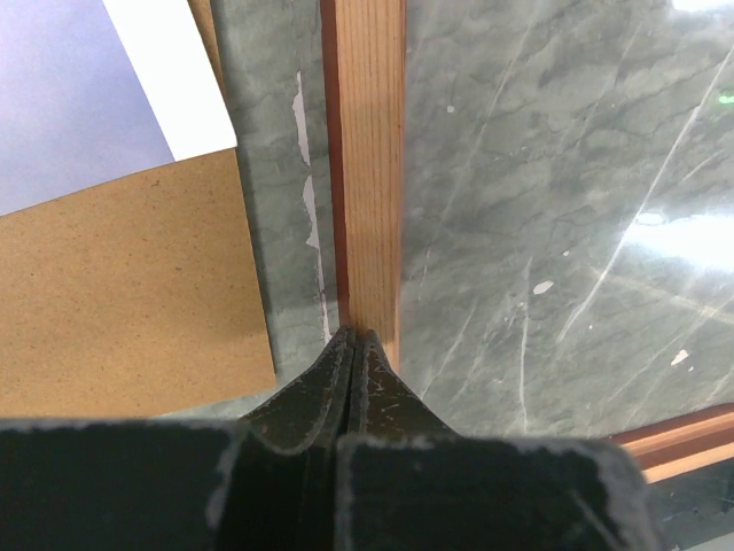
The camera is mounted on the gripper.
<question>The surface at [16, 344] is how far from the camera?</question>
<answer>0.137 meters</answer>
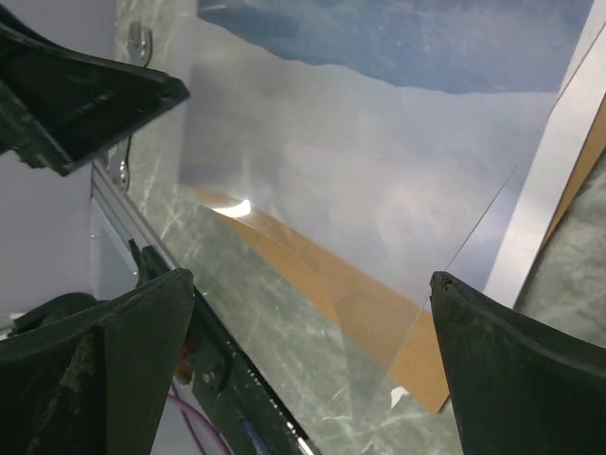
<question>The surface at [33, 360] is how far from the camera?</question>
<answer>0.071 meters</answer>
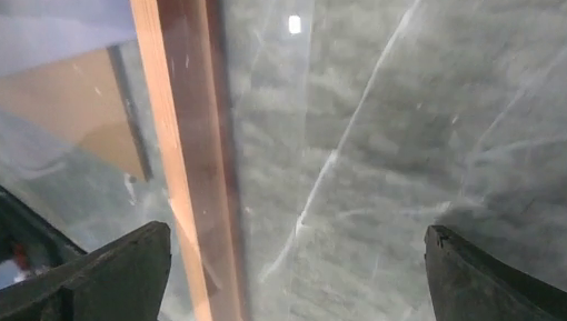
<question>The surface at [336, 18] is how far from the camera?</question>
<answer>0.136 meters</answer>
